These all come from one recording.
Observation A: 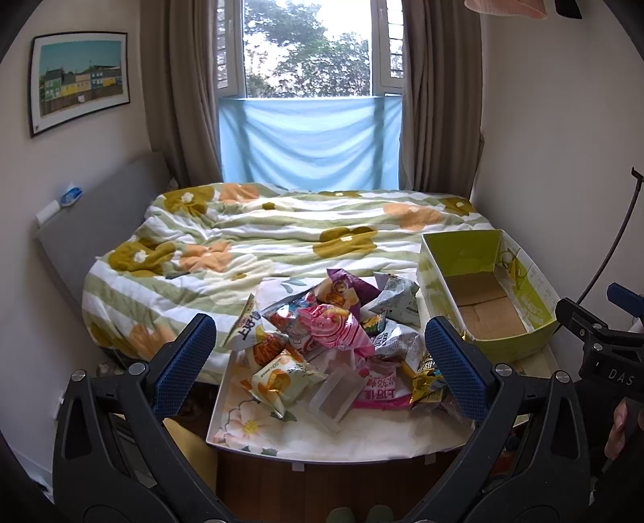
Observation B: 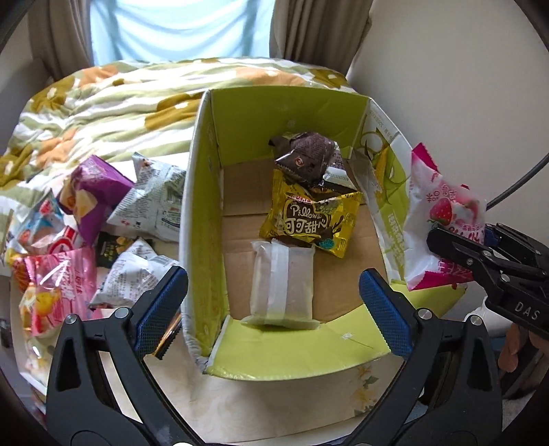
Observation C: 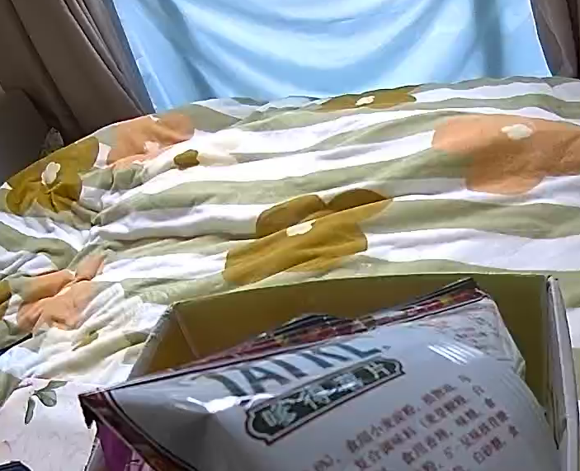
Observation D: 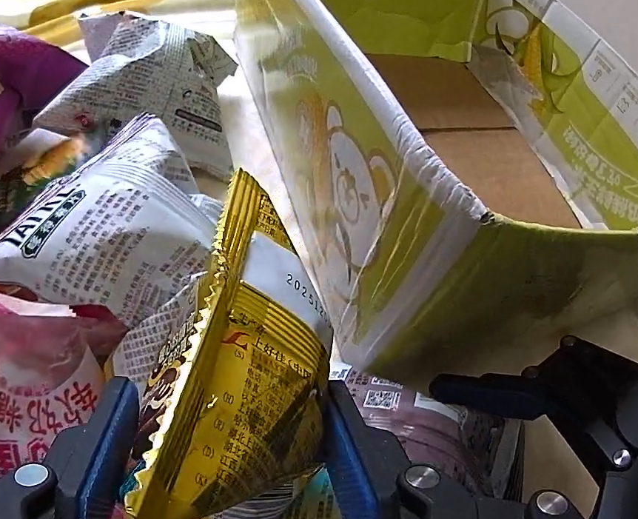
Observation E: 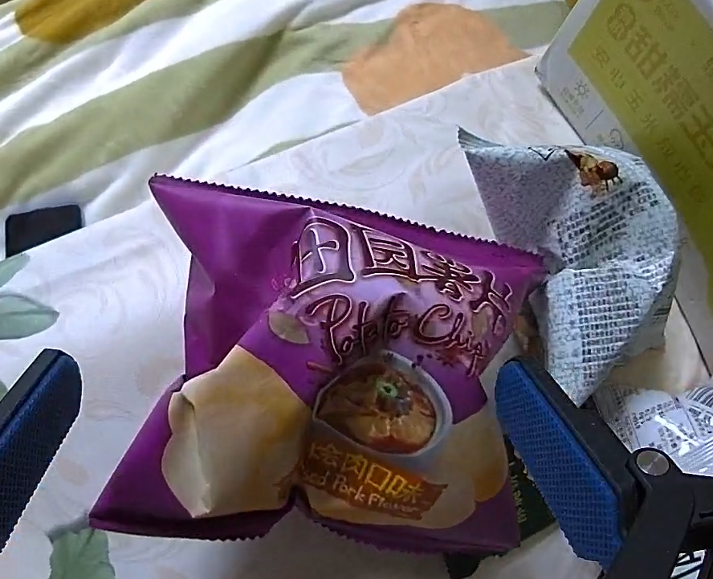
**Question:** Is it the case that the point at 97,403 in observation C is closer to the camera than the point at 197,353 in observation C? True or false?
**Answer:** True

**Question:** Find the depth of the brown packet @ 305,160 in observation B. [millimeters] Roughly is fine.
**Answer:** 264

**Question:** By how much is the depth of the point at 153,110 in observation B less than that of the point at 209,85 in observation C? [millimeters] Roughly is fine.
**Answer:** 908

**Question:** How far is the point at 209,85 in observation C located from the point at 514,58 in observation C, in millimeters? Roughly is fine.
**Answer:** 918

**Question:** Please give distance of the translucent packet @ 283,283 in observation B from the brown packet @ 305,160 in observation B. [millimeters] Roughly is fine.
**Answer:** 153

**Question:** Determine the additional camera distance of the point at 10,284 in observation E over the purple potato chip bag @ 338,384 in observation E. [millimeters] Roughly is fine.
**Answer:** 61

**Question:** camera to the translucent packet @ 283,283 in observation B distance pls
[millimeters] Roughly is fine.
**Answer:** 224

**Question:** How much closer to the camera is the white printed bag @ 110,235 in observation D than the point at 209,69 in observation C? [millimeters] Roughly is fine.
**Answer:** 1409

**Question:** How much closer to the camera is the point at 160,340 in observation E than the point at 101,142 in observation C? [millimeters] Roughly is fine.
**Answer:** 1148

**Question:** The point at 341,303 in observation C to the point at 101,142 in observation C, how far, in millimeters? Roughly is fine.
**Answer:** 1227

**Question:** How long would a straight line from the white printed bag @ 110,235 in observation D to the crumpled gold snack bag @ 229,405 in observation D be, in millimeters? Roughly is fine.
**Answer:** 89

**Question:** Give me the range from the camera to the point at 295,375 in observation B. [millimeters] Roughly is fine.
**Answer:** 107

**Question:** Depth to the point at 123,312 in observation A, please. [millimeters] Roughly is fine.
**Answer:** 698

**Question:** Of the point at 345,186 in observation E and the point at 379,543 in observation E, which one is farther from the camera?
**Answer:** point at 345,186 in observation E

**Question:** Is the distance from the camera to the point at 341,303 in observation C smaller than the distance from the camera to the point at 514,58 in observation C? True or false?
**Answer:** True

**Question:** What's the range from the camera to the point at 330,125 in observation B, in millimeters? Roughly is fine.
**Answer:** 330

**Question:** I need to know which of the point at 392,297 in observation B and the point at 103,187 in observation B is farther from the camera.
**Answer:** point at 103,187 in observation B

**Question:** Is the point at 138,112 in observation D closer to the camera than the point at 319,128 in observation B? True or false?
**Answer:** True

